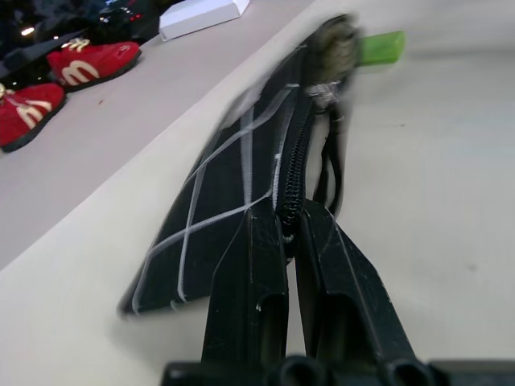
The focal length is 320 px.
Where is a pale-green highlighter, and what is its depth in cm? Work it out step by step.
Position in the image: (381, 47)
Edge pixels: (381, 33), (384, 65)
Span in the image = √((384 − 381)² + (65 − 33)²) = 32 px
True span ≈ 2.9 cm
Distance from the camera = focal length × true span ÷ span in the image = 320 × 2.9 ÷ 32 = 29.0 cm
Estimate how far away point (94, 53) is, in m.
0.546
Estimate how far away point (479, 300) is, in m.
0.119
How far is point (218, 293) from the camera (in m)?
0.066
